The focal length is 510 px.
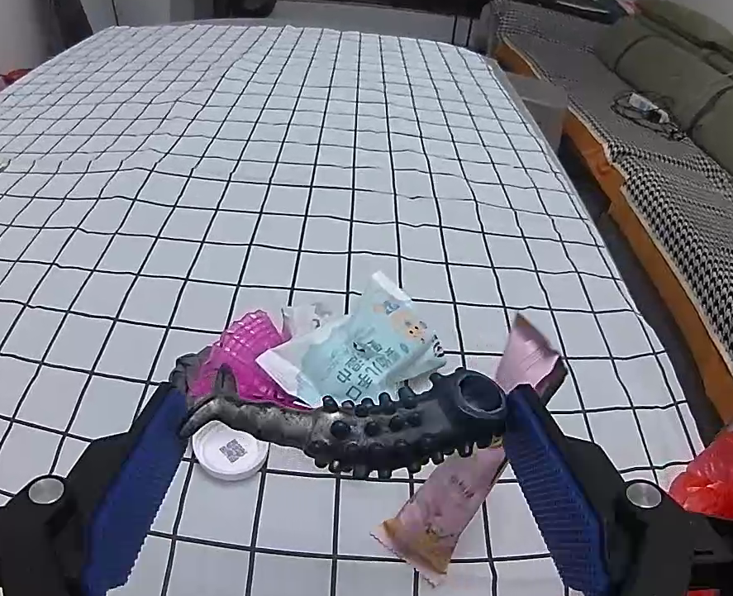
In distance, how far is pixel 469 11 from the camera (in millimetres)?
3277

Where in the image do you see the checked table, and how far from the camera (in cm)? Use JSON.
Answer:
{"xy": [179, 167], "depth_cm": 46.3}

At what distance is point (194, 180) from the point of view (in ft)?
1.473

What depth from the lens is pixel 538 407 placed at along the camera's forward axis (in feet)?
0.336

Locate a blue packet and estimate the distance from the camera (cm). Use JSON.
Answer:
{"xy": [365, 357], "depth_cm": 25.8}

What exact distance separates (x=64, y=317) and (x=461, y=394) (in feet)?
0.991

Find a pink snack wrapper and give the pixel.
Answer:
[448,512]

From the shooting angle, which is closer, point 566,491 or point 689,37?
point 566,491

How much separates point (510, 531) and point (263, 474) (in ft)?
0.438

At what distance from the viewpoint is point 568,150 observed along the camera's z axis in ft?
5.334

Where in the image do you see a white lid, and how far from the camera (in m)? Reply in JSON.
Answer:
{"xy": [229, 451], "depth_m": 0.258}

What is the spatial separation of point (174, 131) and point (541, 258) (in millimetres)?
415

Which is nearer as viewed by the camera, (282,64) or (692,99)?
(282,64)

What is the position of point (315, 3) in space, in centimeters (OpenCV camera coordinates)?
(-36.7, -217.1, 329.6)

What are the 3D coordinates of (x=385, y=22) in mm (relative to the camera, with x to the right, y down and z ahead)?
(158, -2046, 3396)

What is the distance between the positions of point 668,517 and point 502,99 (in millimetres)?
754

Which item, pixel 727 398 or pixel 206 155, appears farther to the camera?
pixel 727 398

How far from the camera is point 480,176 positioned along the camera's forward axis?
0.517 meters

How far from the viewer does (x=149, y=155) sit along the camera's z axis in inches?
18.68

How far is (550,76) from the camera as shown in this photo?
1.926 m

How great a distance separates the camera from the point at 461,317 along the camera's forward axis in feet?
1.171
